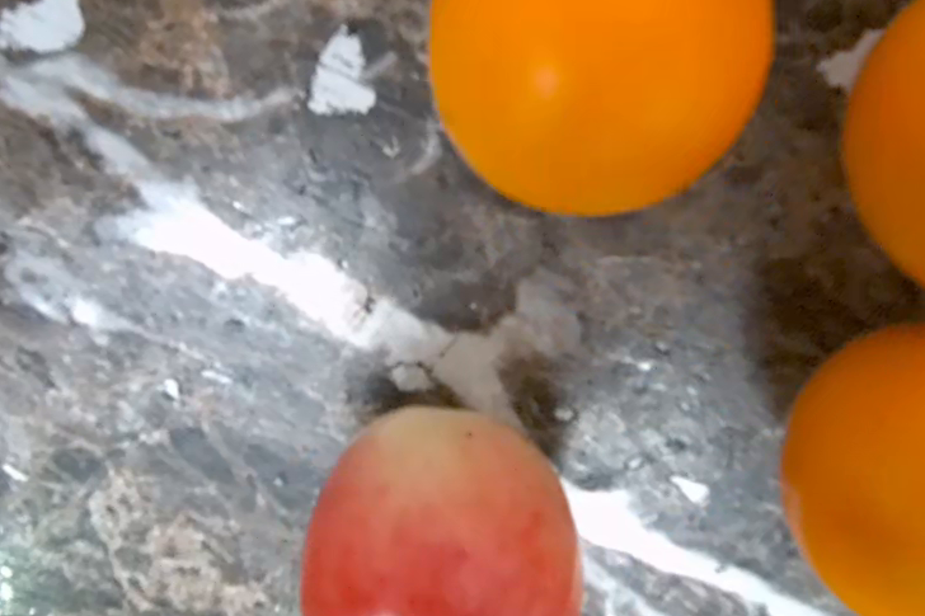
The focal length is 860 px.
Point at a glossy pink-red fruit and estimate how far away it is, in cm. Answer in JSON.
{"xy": [444, 562], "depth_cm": 9.4}
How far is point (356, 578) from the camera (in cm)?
9.7
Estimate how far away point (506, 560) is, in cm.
9.5
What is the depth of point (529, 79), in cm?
7.4
